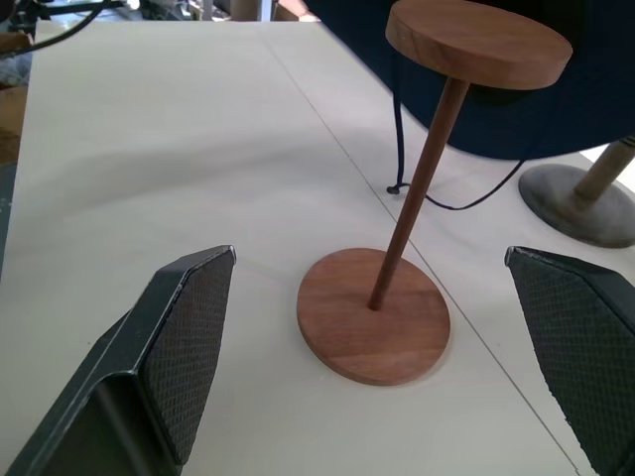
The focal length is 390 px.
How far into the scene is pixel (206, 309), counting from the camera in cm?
8.3 centimeters
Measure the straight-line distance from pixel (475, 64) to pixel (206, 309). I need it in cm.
14.9 centimeters
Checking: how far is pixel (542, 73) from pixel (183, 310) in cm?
17.4 centimeters
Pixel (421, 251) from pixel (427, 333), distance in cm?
10.5 centimeters
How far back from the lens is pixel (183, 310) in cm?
7.0 centimeters
